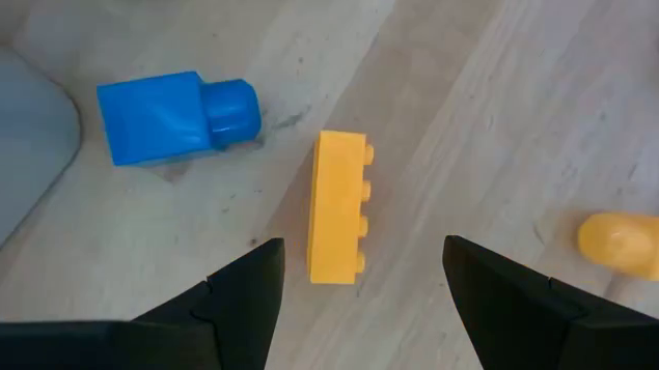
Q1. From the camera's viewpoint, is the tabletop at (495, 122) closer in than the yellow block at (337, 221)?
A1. No.

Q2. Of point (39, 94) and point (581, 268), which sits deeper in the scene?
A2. Point (581, 268).

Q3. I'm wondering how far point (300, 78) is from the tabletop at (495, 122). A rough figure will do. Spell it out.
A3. One hundred six millimetres.

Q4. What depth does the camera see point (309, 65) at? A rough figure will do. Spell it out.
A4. One hundred sixty-seven millimetres.

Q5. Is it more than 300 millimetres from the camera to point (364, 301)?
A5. No.

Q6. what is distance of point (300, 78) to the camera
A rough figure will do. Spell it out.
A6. One hundred sixty-seven millimetres.

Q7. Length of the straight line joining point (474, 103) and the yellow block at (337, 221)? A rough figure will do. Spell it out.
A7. One hundred one millimetres.

